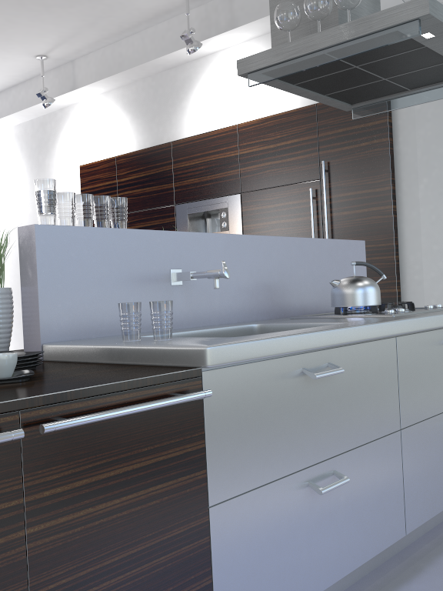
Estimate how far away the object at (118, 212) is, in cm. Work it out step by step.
Opposite edges: (119, 196), (119, 228)
True span: about 11.9 cm
Span in the image = 228 - 196 = 32 px
Focal length: about 680 px
Distance = focal length * true span / span in the image = 680 * 11.9 / 32 = 252.9 cm
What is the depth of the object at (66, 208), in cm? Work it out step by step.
Opposite edges: (65, 191), (65, 225)
True span: about 11.8 cm
Span in the image = 225 - 191 = 34 px
Distance = focal length * true span / span in the image = 680 * 11.8 / 34 = 236.0 cm
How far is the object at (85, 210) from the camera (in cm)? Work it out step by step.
Opposite edges: (84, 193), (84, 226)
True span: about 11.8 cm
Span in the image = 226 - 193 = 33 px
Distance = focal length * true span / span in the image = 680 * 11.8 / 33 = 243.2 cm
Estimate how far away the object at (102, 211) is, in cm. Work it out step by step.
Opposite edges: (101, 195), (103, 227)
True span: about 11.8 cm
Span in the image = sqrt((103 - 101)^2 + (227 - 195)^2) = 32 px
Distance = focal length * true span / span in the image = 680 * 11.8 / 32 = 250.8 cm
